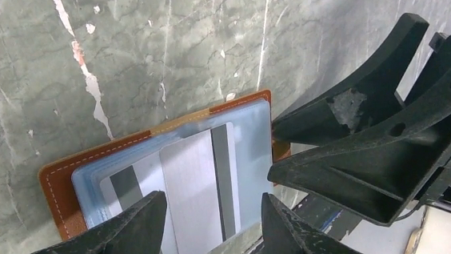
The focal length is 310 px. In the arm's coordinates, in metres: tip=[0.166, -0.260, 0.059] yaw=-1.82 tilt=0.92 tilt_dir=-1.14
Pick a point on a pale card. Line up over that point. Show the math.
Pale card: at (198, 199)
Spot straight below the gripper: (174, 175)
Error right in the image ≈ 0.017 m
Error up in the image ≈ -0.021 m
Image right, in the arm's axes = (cos(yaw), sin(yaw)) = (cos(-1.82), sin(-1.82)) = (-0.247, -0.969)
Image up, in the arm's axes = (-sin(yaw), cos(yaw)) = (0.969, -0.247)
Move = error right × image right + error up × image up = 0.017 × (-0.247, -0.969) + (-0.021) × (0.969, -0.247) = (-0.025, -0.011) m
Goal = tip + move = (0.166, -0.260) + (-0.025, -0.011) = (0.141, -0.271) m
Length of the move = √((-0.025)² + (-0.011)²) = 0.027 m
Lined up to begin with (within 0.02 m)? 0.027 ≥ 0.02, so no
